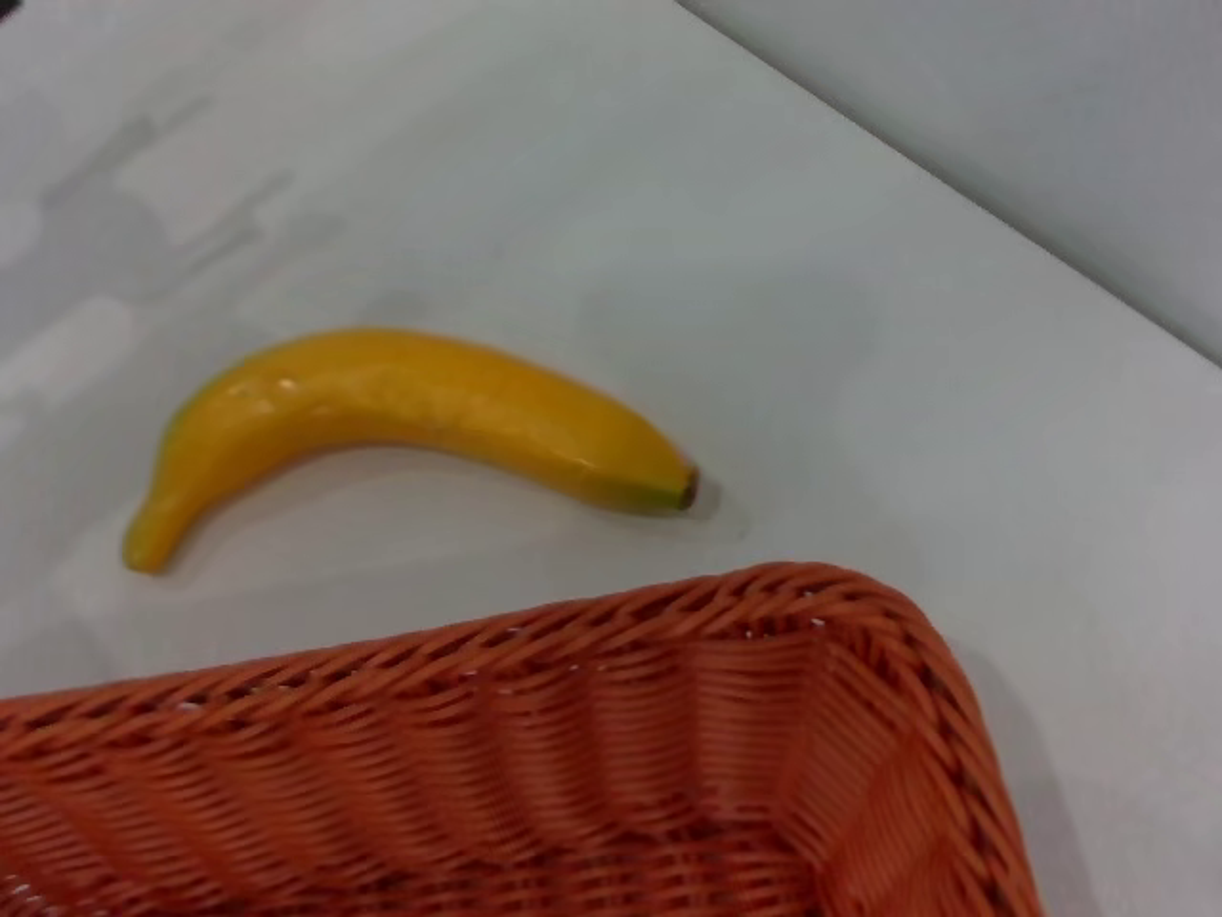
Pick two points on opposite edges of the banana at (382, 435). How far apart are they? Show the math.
Real size ~ 15.8 cm
Endpoints: (158, 462), (628, 407)
Apparent size = sqrt((628 - 158)**2 + (462 - 407)**2) = 473 px
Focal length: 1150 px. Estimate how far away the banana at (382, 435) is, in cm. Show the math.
Depth = focal length * real size / apparent size = 1150 * 15.8 / 473 = 38.4 cm
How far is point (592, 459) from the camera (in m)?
0.365
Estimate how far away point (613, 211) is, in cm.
45.2
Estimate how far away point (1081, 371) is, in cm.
39.1
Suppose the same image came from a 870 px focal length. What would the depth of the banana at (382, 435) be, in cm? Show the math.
Depth = focal length * real size / apparent size = 870 * 15.8 / 473 = 29.1 cm
